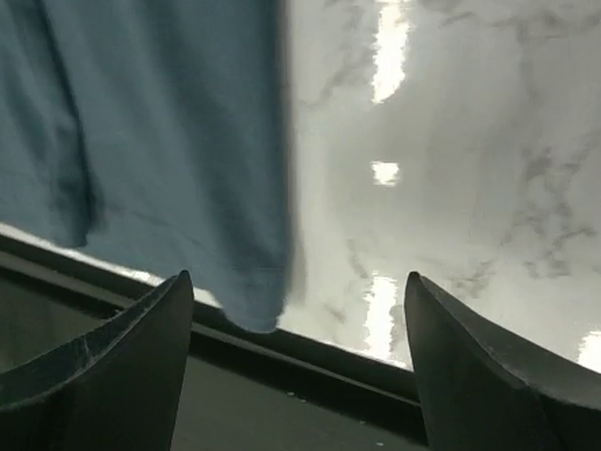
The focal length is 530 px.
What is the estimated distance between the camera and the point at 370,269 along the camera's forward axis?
190 mm

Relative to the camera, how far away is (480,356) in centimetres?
8.9

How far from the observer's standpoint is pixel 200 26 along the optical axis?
0.576ft

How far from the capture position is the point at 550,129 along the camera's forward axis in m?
0.14

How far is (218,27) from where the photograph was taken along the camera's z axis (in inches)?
6.78

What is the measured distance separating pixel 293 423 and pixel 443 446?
0.505ft

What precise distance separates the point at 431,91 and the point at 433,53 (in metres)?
0.01

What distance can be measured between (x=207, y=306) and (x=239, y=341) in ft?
0.07

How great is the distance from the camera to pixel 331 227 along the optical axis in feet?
0.62

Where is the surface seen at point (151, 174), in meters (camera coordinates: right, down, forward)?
(-0.061, -0.021, 0.218)

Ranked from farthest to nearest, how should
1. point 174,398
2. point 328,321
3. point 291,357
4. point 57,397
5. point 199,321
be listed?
point 199,321, point 291,357, point 328,321, point 174,398, point 57,397

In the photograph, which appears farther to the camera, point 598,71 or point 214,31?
point 214,31

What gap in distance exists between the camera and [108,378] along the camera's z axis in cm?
8.5

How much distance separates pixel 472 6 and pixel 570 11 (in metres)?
0.02

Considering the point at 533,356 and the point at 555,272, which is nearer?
the point at 533,356

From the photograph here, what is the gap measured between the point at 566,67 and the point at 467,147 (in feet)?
0.11

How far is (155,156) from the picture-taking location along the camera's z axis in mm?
212

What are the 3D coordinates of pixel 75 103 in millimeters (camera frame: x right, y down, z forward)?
(-94, -51, 222)

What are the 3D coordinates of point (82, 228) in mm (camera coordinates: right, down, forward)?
(-100, 2, 244)

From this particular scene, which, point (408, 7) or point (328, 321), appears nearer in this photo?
point (408, 7)

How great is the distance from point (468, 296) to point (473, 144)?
0.05 meters

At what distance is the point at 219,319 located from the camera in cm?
25.0

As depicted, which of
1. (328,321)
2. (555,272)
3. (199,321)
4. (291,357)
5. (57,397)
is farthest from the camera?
(199,321)
